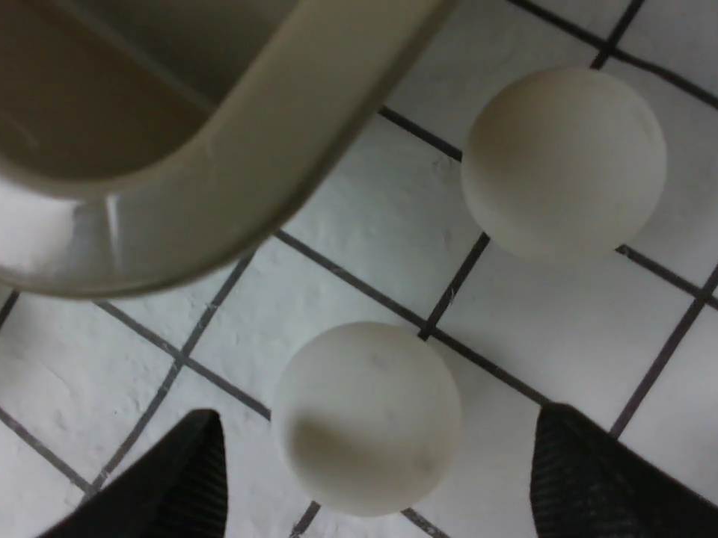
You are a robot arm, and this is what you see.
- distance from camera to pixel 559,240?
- Estimated at 138 millimetres.
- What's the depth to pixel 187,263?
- That's 80 millimetres.
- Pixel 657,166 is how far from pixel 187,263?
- About 98 millimetres.
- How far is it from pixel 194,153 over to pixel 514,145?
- It comes to 75 millimetres.
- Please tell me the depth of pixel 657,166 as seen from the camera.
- Somewhere near 135 millimetres.
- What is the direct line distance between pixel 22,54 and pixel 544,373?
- Roughly 128 millimetres.
